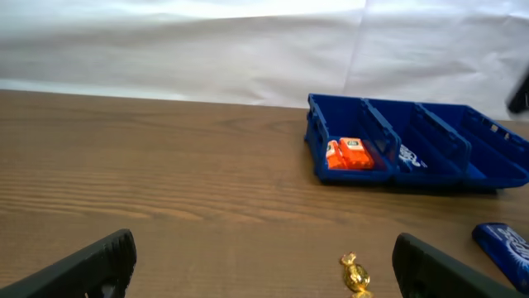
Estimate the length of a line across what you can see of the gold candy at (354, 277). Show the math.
Real size: about 2.4 cm
Edges: (345, 283), (366, 272)
Apparent size = sqrt((366 - 345)^2 + (283 - 272)^2) = 24 px
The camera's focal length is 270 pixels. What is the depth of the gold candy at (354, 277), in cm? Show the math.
Distance = focal length * real size / apparent size = 270 * 2.4 / 24 = 27.0 cm
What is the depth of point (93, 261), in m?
0.079
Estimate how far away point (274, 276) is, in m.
0.263
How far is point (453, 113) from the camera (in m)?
0.479
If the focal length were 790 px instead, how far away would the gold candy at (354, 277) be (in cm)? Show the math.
Distance = focal length * real size / apparent size = 790 * 2.4 / 24 = 79.0 cm
